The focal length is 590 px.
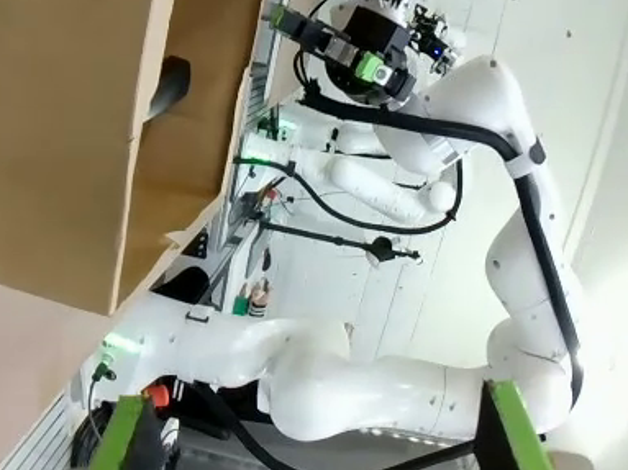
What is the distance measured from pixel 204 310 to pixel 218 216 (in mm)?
1062

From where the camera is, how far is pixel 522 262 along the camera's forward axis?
28.36 inches

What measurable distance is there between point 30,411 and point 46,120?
0.245 metres

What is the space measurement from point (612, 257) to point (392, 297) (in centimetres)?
136.6

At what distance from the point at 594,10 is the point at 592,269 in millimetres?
1434

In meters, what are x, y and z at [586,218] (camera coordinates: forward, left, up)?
(3.260, -1.610, 0.089)

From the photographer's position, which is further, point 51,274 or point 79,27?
point 51,274

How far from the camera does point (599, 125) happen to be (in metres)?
3.114

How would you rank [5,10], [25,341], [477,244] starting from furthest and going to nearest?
1. [477,244]
2. [25,341]
3. [5,10]

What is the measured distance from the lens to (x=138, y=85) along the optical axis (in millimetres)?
228

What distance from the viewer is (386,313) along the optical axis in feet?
12.126

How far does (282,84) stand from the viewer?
215.8cm

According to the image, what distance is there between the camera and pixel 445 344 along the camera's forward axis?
12.261ft

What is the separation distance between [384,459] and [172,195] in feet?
11.929

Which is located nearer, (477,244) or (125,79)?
(125,79)

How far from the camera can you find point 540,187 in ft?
2.251

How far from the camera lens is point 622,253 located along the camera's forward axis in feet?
9.125

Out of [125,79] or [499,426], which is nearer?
[499,426]

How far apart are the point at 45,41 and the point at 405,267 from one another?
3.423m

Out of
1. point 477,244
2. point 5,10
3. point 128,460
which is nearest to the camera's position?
point 128,460

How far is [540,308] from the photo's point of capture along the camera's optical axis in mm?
718

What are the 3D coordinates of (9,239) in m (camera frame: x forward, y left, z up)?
(0.254, 0.143, -0.003)

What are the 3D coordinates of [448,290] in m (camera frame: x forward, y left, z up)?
(3.593, -0.831, -0.344)
